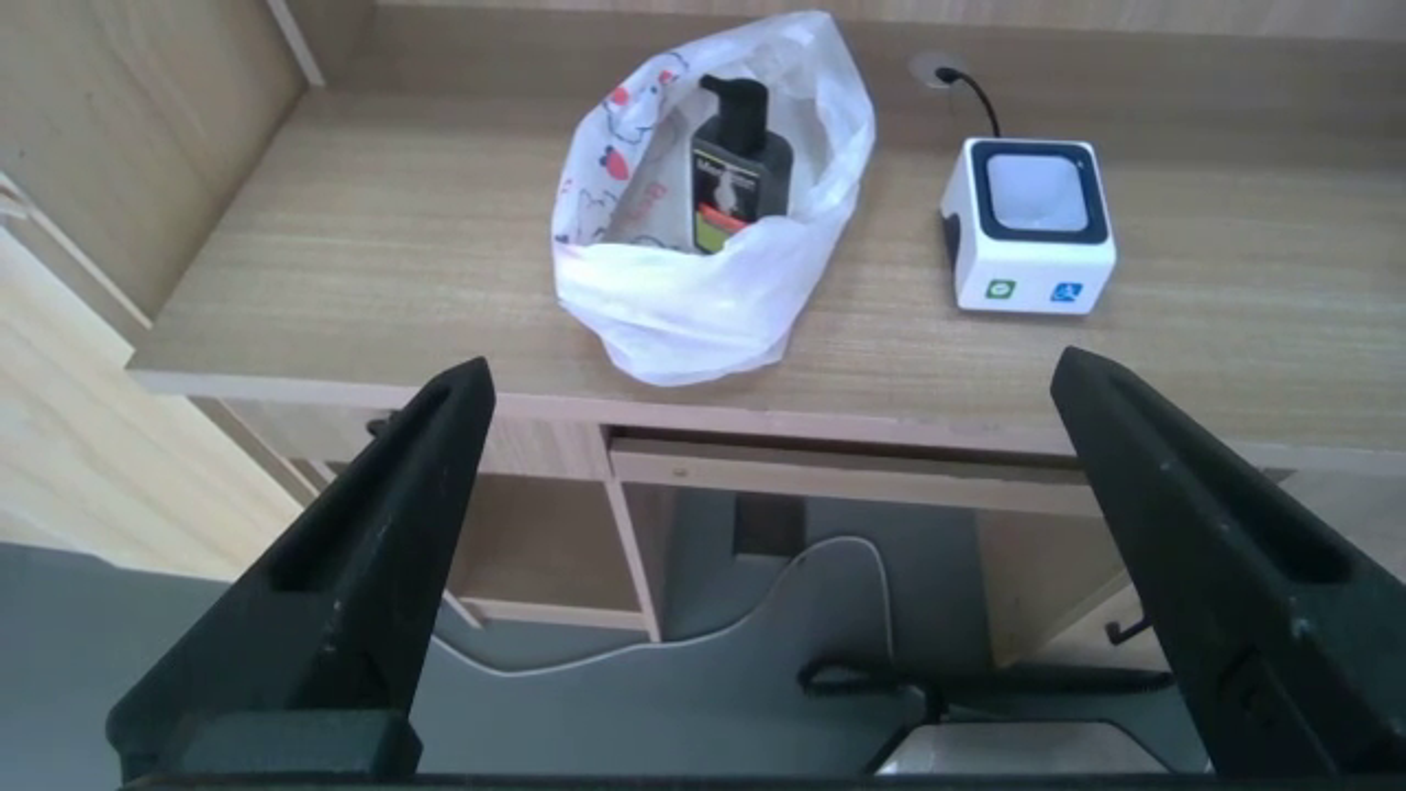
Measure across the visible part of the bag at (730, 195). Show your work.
Physical size ≈ 20.7 cm
Edges: (583, 122), (833, 246)
Apparent size = √((833 - 583)² + (246 - 122)²) = 279 px
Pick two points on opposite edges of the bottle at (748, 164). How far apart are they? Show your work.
Physical size ≈ 6.7 cm
Edges: (690, 164), (791, 164)
Apparent size = 791 - 690 = 101 px
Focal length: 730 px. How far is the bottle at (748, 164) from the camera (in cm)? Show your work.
Depth = focal length · physical size / apparent size = 730 · 6.7 / 101 = 48.4 cm
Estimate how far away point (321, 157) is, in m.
0.612
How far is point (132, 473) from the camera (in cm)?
76.1
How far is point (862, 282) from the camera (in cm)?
53.3
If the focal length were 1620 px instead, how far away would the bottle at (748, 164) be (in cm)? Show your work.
Depth = focal length · physical size / apparent size = 1620 · 6.7 / 101 = 107.5 cm
